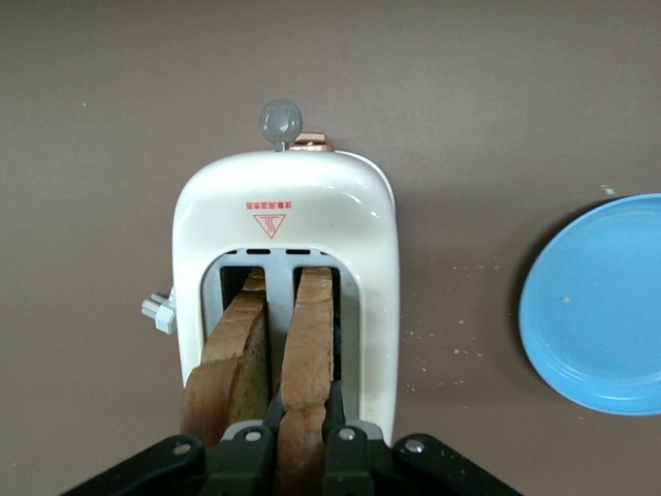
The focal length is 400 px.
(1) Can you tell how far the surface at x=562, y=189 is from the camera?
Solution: 13.5 in.
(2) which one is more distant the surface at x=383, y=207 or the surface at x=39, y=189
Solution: The surface at x=39, y=189.
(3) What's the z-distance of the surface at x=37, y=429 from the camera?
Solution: 17.9 in.
